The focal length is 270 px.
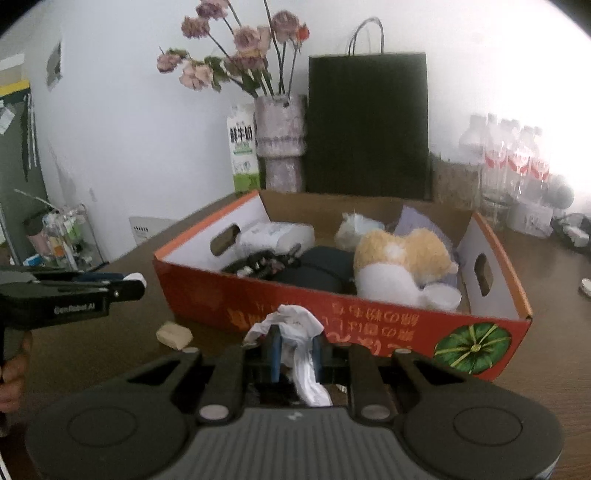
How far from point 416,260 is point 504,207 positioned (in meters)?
0.35

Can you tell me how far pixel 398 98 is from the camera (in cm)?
42.9

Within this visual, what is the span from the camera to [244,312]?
22.6cm

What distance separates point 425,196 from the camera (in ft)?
1.67

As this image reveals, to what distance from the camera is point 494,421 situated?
0.139 feet

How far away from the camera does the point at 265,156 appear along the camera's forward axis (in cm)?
60.4

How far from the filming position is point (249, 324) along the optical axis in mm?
232

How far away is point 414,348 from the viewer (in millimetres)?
180

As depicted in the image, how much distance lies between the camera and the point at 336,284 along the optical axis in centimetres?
26.1

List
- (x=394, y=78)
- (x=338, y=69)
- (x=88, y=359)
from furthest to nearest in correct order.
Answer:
(x=338, y=69)
(x=394, y=78)
(x=88, y=359)

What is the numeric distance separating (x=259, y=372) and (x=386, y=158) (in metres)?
0.52

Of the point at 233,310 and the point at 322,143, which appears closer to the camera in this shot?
the point at 233,310

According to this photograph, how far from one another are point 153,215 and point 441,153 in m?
1.10

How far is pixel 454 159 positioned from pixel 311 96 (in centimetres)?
31.9

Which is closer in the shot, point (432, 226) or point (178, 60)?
point (432, 226)

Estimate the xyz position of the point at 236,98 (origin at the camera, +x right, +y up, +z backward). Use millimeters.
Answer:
(-172, 486, -674)

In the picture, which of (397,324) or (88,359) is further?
(88,359)

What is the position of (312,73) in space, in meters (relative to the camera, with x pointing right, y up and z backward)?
(0.034, 0.409, -0.477)

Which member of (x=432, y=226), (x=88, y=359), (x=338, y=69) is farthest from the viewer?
(x=338, y=69)

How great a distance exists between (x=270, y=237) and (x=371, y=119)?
0.35m

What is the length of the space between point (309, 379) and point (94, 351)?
0.829 feet

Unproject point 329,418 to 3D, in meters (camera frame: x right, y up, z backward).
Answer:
(0.007, -0.033, -0.053)

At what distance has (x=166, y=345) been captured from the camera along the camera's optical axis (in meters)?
0.24
